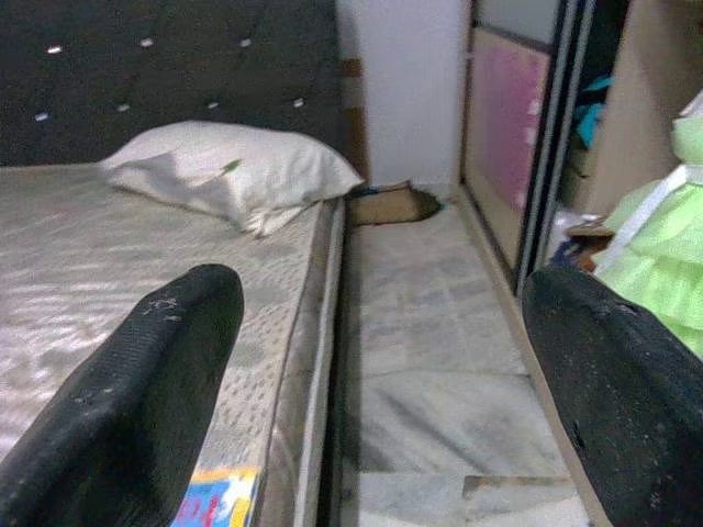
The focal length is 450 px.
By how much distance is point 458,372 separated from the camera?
1105mm

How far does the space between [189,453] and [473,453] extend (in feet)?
3.132

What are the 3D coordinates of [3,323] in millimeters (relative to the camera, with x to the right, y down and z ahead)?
(-572, 99, 726)

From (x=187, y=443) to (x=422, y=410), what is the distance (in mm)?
1008

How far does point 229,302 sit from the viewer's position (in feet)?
0.317

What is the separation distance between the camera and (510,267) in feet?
4.241

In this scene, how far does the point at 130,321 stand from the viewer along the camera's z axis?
0.232 ft

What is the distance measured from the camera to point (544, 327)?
93mm

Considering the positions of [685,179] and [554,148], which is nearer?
[685,179]

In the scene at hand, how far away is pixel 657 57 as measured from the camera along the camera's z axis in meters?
0.896

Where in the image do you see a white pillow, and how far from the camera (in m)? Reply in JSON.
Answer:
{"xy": [226, 169], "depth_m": 0.941}

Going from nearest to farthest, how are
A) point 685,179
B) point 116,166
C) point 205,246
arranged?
point 685,179 < point 205,246 < point 116,166

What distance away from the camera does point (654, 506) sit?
63 millimetres

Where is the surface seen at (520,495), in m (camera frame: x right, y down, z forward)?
(0.307, 0.439, 0.842)

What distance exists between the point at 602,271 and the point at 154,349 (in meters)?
0.894

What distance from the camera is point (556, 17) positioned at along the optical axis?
3.030 ft

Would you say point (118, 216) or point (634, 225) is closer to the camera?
point (634, 225)

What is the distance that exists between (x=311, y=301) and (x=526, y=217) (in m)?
0.658
